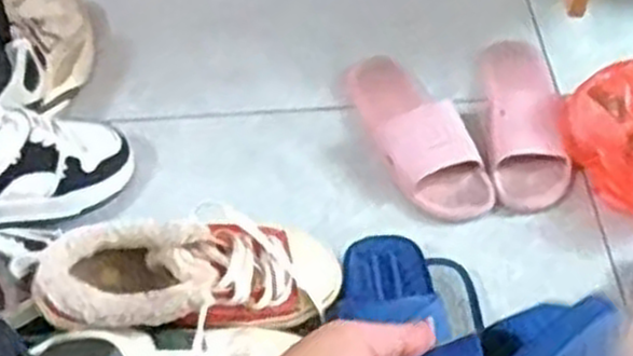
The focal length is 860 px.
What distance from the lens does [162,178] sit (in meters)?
0.925

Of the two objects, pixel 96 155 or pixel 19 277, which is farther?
pixel 96 155

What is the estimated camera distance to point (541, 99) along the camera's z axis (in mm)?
923

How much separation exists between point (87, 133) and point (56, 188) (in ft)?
0.291

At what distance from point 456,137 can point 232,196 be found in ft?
0.802

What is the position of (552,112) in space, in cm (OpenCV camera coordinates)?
(25.8, -7.2, 91.8)

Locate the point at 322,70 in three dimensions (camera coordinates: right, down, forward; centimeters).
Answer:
(0.8, -12.8, 102.8)

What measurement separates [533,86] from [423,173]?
16.5 cm

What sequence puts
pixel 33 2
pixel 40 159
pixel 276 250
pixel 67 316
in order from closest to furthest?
pixel 67 316 → pixel 276 250 → pixel 40 159 → pixel 33 2

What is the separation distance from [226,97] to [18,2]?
0.263 m

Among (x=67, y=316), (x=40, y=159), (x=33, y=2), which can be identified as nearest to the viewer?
(x=67, y=316)

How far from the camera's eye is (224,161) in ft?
3.087

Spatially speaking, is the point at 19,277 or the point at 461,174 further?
the point at 461,174

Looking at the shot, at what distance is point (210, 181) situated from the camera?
92.6 centimetres

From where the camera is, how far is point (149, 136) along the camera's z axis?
0.958 m

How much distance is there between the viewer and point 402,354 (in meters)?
0.382

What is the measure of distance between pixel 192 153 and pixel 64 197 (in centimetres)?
15.4

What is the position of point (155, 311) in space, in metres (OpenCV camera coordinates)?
(-0.116, 0.097, 0.631)

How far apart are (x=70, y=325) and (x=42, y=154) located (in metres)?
0.237

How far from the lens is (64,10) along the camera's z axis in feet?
3.336

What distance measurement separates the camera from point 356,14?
1.104m

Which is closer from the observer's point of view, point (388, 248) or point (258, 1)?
point (388, 248)

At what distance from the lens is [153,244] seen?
64.7 centimetres
